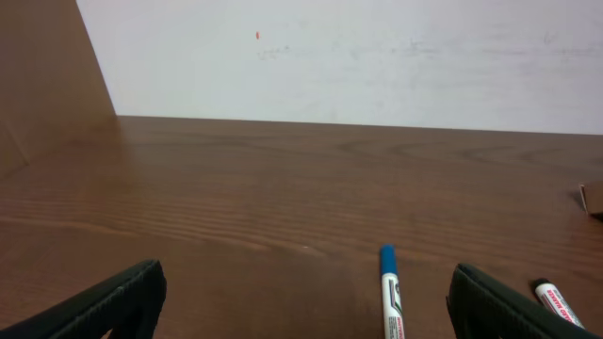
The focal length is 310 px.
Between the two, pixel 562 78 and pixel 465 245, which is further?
pixel 562 78

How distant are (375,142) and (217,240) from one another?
32.7 centimetres

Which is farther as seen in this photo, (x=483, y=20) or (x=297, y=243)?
(x=483, y=20)

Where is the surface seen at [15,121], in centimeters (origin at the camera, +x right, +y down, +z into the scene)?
(-48.4, -8.3, 50.8)

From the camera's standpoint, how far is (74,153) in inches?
21.89

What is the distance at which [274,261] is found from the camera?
31.7 centimetres

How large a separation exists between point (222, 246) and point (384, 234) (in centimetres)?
18.2

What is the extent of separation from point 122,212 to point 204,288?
0.619 ft

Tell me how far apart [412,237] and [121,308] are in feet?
1.028

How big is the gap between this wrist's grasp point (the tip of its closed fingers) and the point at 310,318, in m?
0.190

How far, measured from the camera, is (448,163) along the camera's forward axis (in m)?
0.476

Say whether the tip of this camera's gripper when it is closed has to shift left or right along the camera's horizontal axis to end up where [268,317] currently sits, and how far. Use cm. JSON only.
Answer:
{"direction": "left", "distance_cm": 3.0}

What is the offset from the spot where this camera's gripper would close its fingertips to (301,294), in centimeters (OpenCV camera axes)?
(-0.2, 8.1, 18.7)

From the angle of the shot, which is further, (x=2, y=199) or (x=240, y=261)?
(x=2, y=199)

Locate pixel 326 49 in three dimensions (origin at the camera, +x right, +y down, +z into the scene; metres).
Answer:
(0.041, -0.220, 0.556)

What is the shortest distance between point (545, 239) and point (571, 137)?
32.2cm

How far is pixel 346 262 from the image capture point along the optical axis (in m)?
0.313

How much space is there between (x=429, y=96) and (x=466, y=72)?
0.232 ft

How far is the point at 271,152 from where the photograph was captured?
53.0cm

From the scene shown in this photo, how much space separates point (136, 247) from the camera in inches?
13.40

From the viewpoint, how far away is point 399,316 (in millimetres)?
242

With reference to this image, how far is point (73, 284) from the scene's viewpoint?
0.298 m

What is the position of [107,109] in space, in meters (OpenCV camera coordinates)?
(-0.452, -0.140, 0.700)

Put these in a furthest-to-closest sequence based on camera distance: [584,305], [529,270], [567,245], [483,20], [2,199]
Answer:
[483,20], [2,199], [567,245], [529,270], [584,305]

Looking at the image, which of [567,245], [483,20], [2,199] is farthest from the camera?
[483,20]

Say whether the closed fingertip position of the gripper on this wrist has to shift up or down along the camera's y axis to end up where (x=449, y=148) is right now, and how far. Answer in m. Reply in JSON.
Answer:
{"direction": "up", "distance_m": 0.071}

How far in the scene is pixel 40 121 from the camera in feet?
1.802
